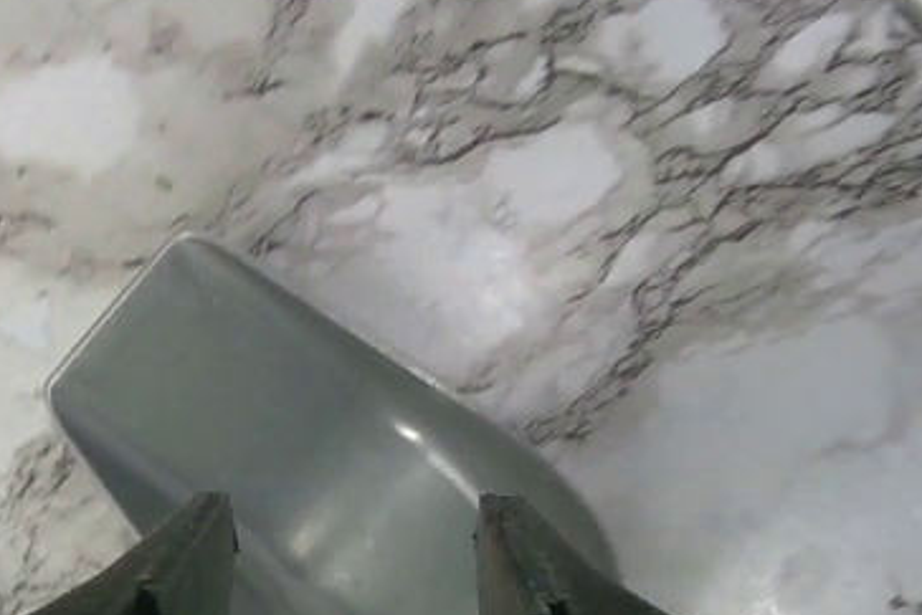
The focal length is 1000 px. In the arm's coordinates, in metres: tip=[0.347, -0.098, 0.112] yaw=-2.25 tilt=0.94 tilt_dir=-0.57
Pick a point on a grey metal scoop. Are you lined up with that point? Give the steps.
Grey metal scoop: pixel (211, 385)
Going straight down, the gripper lands at: (422, 487)
Offset right in the picture ≈ -0.053 m
Offset up in the picture ≈ 0.026 m
Picture right, in the arm's axes = (cos(yaw), sin(yaw)) = (cos(-2.25), sin(-2.25)) = (-0.628, -0.778)
Picture up, in the arm's axes = (-sin(yaw), cos(yaw)) = (0.778, -0.628)
Move = offset right × picture right + offset up × picture up = -0.053 × (-0.628, -0.778) + 0.026 × (0.778, -0.628) = (0.054, 0.025) m
New position = tip + move = (0.347, -0.098) + (0.054, 0.025) = (0.401, -0.073) m
Distance to move = √(0.054² + 0.025²) = 0.060 m
Lined up (within 0.02 m)? 0.060 ≥ 0.02, so no
